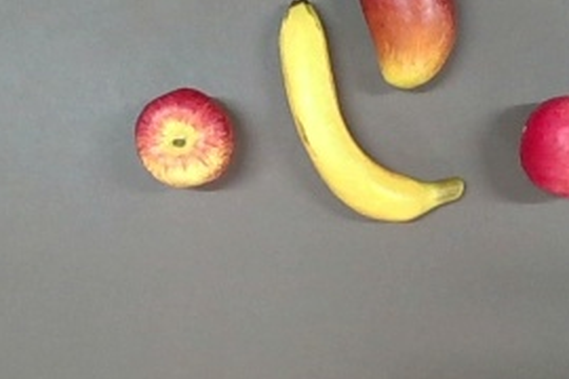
Tell me whether the apple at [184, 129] needs to go down or up in the image to reach the banana.
Down.
Is the width of the apple too great for fingers that open to 4 cm?
Yes.
Judging by the photo, is the apple more to the left or more to the right than the banana?
Left.
